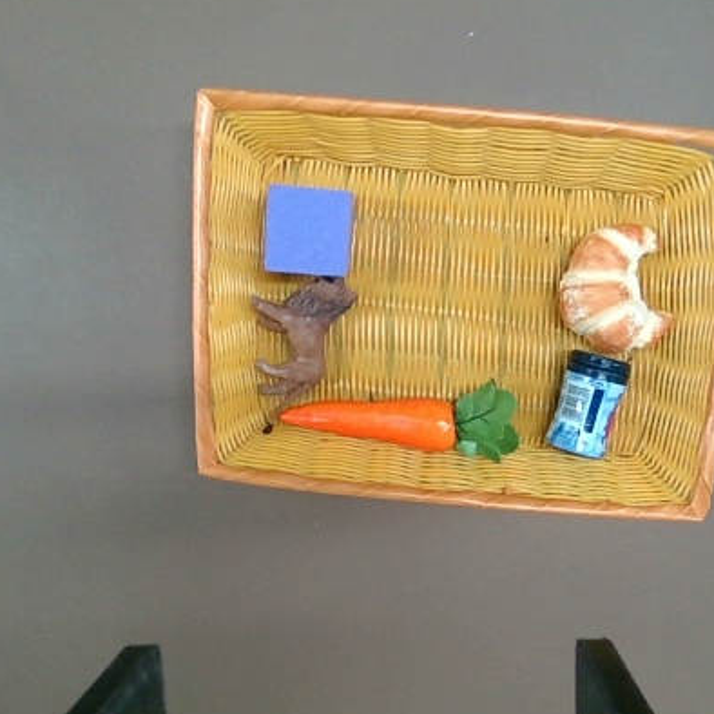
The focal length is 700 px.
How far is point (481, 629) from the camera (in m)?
0.605
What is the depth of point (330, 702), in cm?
61.6
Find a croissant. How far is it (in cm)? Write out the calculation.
Position in the image: (602, 307)
Edge pixels: (598, 230), (625, 351)
Size in the image = sqrt((625 - 598)^2 + (351 - 230)^2) = 124 px
Physical size ≈ 9.3 cm
Distance = focal length * physical size / size in the image = 700 * 9.3 / 124 = 52.5 cm
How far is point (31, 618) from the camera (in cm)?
61.1
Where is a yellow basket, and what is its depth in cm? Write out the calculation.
Position in the image: (477, 202)
Edge pixels: (444, 501), (474, 109)
Size in the image = sqrt((474 - 444)^2 + (501 - 109)^2) = 393 px
Physical size ≈ 28.3 cm
Distance = focal length * physical size / size in the image = 700 * 28.3 / 393 = 50.4 cm
